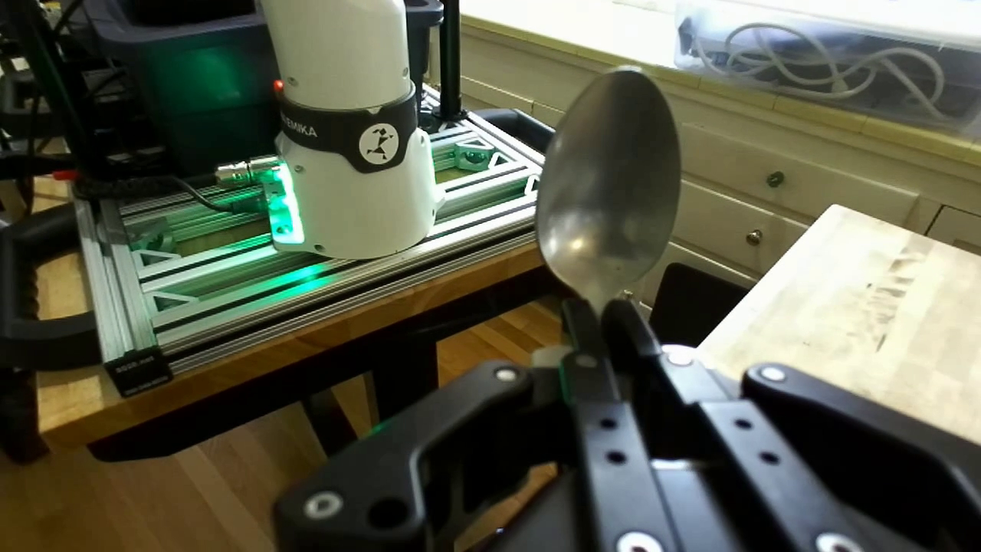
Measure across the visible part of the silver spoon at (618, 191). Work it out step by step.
Real size ≈ 4.2 cm
Opposite edges: (542, 173), (677, 206)
Size in the image = √((677 − 542)² + (206 − 173)²) = 139 px
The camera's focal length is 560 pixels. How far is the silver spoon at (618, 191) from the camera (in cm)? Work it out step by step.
Depth = focal length × real size / size in the image = 560 × 4.2 / 139 = 16.9 cm
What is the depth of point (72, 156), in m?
0.641
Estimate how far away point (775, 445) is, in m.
0.092
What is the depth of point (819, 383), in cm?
11.8
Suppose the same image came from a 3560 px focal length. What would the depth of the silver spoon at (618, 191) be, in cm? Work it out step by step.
Depth = focal length × real size / size in the image = 3560 × 4.2 / 139 = 107.6 cm
